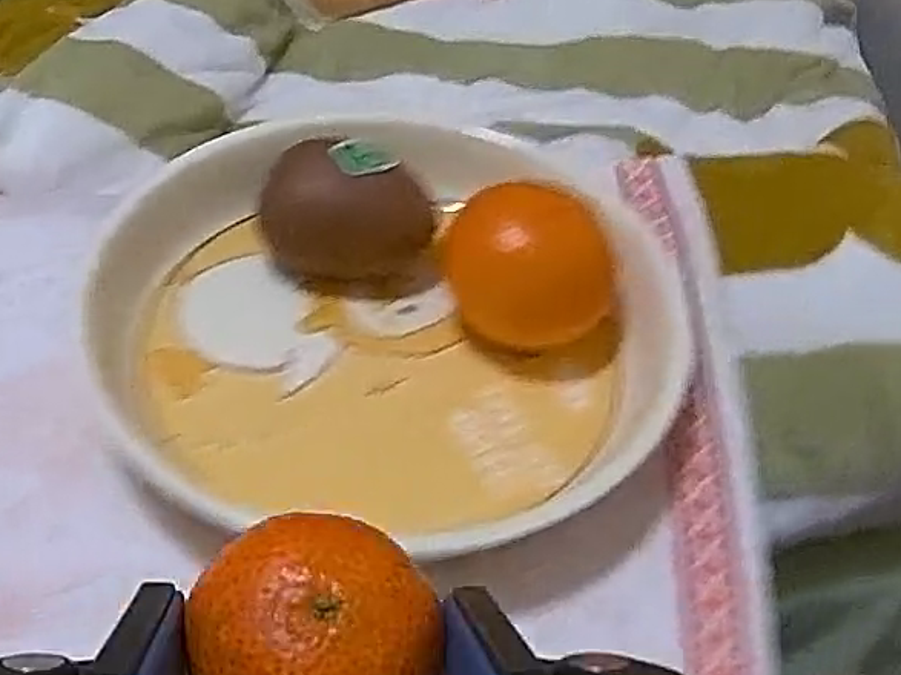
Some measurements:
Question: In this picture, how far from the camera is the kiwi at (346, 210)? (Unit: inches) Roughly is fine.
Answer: approx. 15 in

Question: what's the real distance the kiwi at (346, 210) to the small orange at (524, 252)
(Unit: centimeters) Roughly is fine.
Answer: approx. 6 cm

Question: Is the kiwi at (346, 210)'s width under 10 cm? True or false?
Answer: true

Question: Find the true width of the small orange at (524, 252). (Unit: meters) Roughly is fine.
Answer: approx. 0.05 m

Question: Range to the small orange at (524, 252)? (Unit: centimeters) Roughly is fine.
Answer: approx. 36 cm

